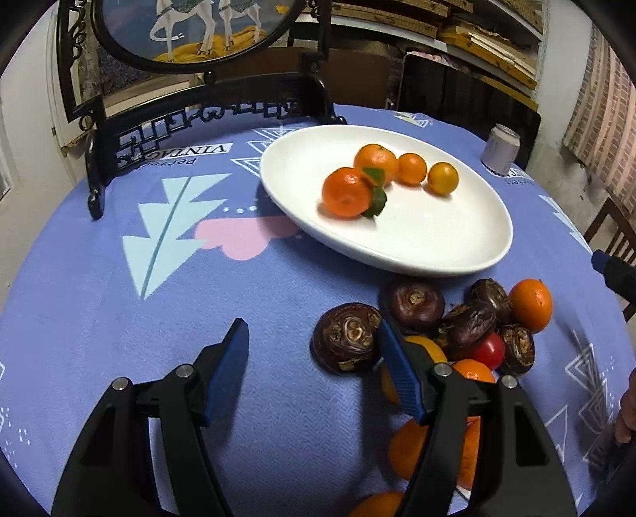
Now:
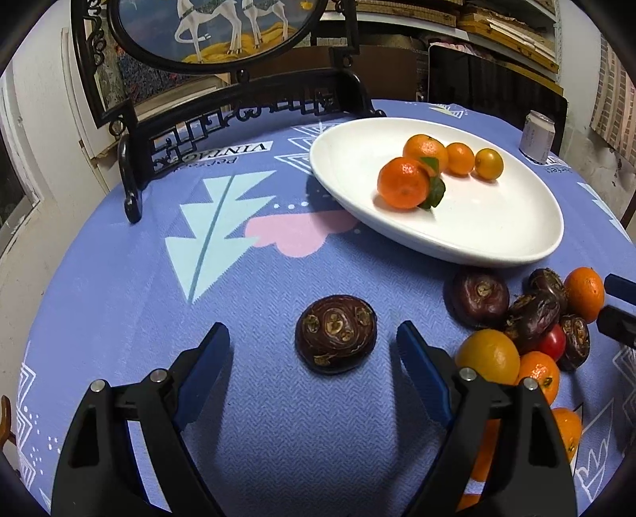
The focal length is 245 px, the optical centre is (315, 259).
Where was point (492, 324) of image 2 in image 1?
[422, 331]
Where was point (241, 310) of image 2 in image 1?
[186, 307]
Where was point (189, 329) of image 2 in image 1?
[139, 323]
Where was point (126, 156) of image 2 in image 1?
[92, 152]
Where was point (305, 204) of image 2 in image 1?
[253, 208]
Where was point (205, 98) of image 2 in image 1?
[171, 97]
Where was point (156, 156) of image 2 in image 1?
[120, 153]
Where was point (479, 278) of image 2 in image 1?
[413, 286]
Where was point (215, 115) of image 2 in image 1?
[179, 115]
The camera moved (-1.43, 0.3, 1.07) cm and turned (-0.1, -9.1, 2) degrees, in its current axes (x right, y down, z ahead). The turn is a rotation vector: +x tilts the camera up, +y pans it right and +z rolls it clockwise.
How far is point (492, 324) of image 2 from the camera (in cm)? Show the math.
Same point in image 1: (422, 331)
Lens distortion: too large to triangulate
Estimated depth ~ 10.8 cm
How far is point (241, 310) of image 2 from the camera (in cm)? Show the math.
Same point in image 1: (186, 307)
Lens distortion: too large to triangulate
Estimated depth ~ 14.4 cm
